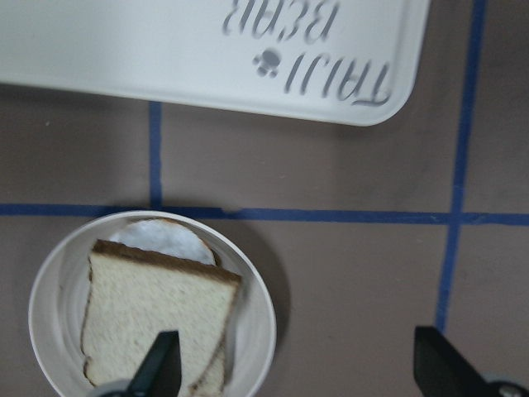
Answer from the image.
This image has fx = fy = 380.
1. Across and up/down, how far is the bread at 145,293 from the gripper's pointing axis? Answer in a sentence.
To line the gripper up with the bread at 145,293 in its own frame, it should move 4.0 inches to the left and 1.0 inches down.
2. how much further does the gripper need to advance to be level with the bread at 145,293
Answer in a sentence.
The bread at 145,293 lies ahead of the gripper tips, along the gripper axis, by 4.8 inches.
